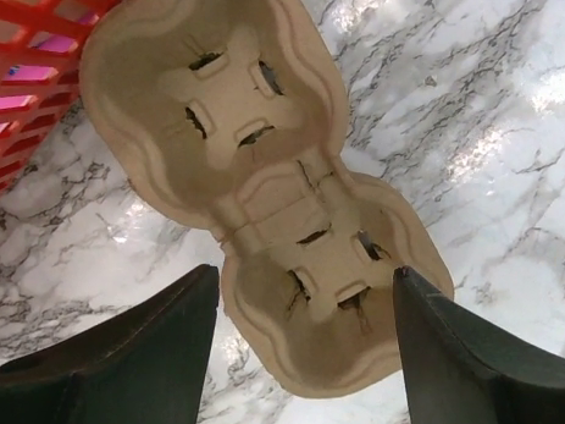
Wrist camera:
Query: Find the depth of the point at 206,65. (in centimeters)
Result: about 24.6 centimeters
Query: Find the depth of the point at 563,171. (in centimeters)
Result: about 28.1 centimeters
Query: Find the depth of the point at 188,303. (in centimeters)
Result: about 11.8 centimeters
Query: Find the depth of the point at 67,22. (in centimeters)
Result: about 18.4 centimeters
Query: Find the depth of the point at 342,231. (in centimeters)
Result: about 26.7 centimeters
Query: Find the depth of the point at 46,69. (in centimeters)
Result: about 20.6 centimeters
